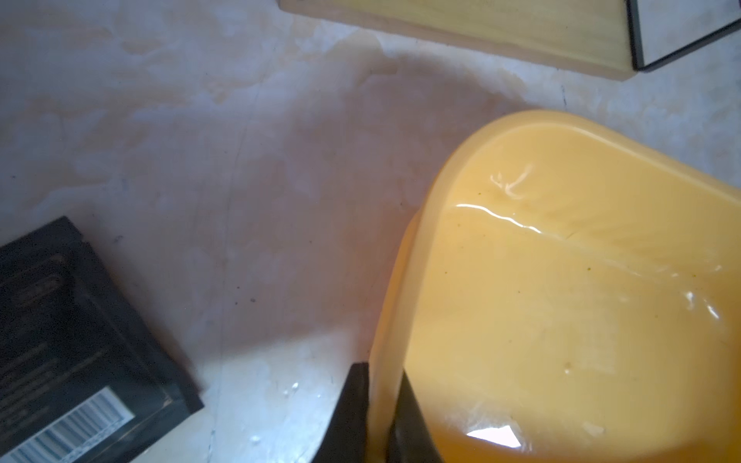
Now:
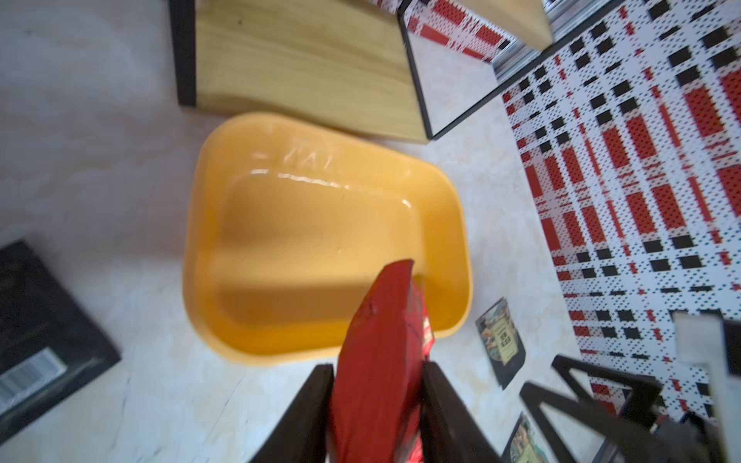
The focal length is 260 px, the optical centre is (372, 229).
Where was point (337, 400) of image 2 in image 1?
moved
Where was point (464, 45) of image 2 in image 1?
out of view
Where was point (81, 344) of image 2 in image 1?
[151, 381]
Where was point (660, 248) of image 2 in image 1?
out of view
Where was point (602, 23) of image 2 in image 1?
out of view
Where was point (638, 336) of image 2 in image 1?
out of view
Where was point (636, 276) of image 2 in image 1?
out of view
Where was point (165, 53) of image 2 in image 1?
out of view
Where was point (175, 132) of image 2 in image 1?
[272, 44]
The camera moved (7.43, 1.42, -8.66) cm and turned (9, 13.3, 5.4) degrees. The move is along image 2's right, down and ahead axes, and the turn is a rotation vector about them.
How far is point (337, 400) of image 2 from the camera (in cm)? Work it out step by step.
Same point in image 1: it moved, so can't triangulate
Estimated depth ≈ 7.2 cm
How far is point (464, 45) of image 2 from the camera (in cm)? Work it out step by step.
Same point in image 1: out of view, so can't triangulate
Estimated depth ≈ 51.2 cm
